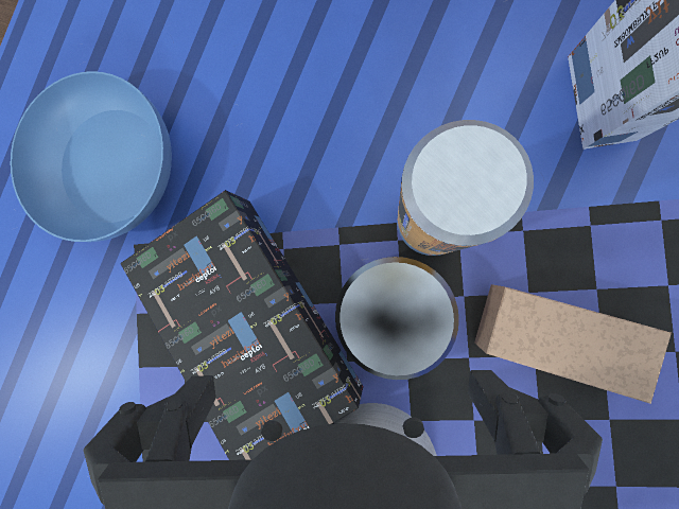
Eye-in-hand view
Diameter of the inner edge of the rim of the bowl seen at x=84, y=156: 133 millimetres
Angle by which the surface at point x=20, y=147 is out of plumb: 6 degrees
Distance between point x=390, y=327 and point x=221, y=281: 122 millimetres
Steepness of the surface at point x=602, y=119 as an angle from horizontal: 90 degrees
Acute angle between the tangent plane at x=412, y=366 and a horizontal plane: 0 degrees
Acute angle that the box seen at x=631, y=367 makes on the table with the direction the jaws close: 17 degrees
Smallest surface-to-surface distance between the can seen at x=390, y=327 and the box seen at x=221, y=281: 9 millimetres
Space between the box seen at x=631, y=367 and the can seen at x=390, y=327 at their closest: 20 millimetres
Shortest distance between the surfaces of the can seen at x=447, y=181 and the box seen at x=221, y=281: 87 millimetres
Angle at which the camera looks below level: 81 degrees
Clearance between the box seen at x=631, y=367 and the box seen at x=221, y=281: 91 millimetres
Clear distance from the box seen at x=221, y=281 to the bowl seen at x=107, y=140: 26 millimetres
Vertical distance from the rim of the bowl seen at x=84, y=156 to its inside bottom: 28 millimetres
